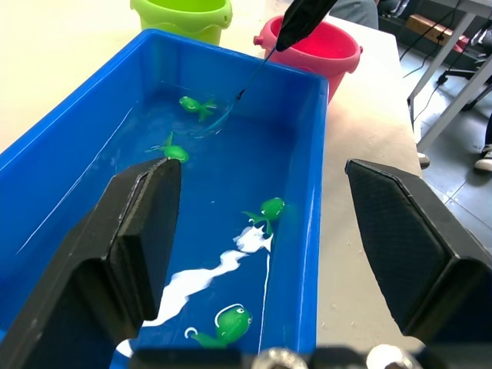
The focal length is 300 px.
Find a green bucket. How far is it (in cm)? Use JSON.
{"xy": [198, 19], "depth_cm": 29.8}
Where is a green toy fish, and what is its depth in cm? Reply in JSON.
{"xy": [233, 319], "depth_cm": 17.9}
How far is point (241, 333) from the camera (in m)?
0.17
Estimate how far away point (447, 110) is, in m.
1.21
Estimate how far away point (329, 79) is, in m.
0.30
